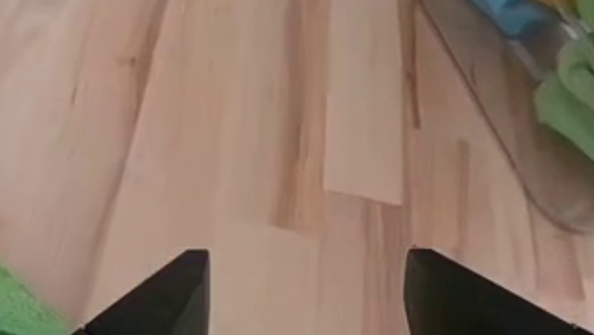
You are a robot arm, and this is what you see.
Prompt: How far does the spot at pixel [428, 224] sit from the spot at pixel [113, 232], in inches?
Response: I'd say 5.9 inches.

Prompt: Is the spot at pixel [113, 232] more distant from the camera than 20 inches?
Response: Nope.

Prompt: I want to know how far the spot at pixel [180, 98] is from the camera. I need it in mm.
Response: Roughly 302 millimeters.

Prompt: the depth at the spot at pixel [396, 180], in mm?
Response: Around 315 millimeters.

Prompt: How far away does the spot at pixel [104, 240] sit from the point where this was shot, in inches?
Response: It's roughly 9.9 inches from the lens.

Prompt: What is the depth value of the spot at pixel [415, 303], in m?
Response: Around 0.103 meters.

